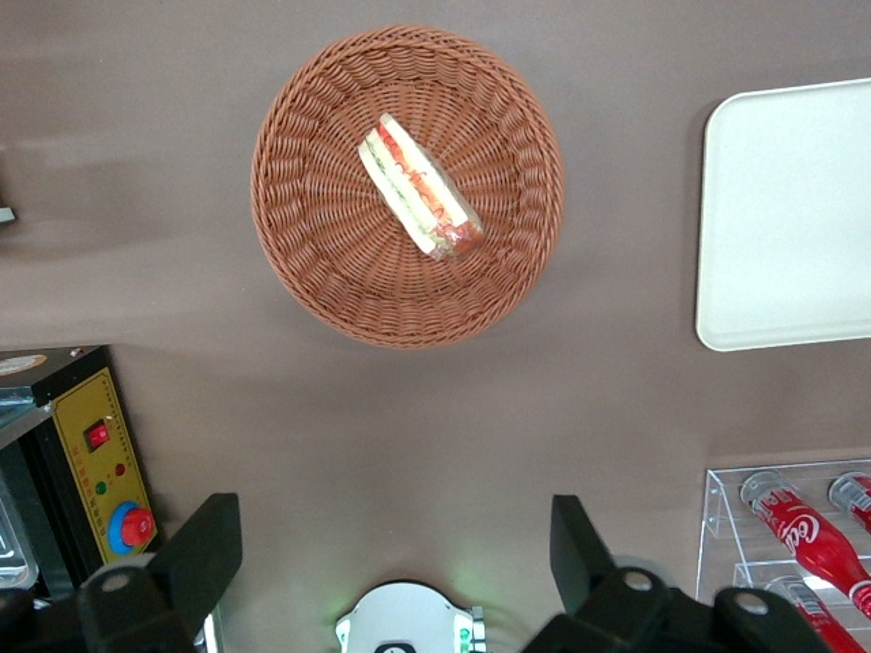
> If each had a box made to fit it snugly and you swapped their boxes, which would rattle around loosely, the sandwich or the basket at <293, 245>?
the sandwich
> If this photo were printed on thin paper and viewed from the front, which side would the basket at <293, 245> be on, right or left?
left
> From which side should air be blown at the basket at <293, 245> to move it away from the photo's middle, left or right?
right
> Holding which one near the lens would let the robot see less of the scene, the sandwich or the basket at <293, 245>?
the basket
